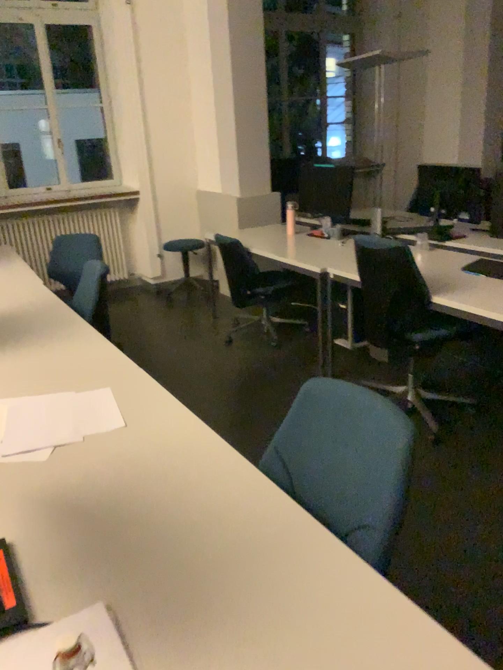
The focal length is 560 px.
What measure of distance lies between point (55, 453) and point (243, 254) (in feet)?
9.56

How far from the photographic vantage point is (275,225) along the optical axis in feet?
15.5

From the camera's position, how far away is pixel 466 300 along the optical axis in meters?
2.56

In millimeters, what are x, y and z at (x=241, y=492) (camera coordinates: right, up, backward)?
(-21, -376, -1281)

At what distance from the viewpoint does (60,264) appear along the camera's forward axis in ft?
14.1

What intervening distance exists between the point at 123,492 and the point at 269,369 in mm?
2455

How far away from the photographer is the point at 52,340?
2328mm

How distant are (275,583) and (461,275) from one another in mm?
2319

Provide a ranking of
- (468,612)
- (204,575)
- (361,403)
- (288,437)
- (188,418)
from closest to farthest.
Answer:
(204,575) → (361,403) → (288,437) → (188,418) → (468,612)

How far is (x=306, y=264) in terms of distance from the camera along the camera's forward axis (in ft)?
11.2

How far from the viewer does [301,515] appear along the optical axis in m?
1.19

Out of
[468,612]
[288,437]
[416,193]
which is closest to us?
[288,437]

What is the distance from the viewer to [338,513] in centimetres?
121

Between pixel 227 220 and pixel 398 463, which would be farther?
pixel 227 220

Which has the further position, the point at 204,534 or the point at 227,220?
the point at 227,220

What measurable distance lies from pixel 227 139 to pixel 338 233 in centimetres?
136

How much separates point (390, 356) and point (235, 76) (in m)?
3.00

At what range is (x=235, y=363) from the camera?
3828mm

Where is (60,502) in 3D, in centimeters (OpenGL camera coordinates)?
(-43, -40, -127)

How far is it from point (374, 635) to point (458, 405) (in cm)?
234

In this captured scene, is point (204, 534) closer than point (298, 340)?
Yes

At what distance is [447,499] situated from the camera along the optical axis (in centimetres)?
233

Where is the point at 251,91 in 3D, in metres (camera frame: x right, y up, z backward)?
(0.01, 2.07, -4.90)
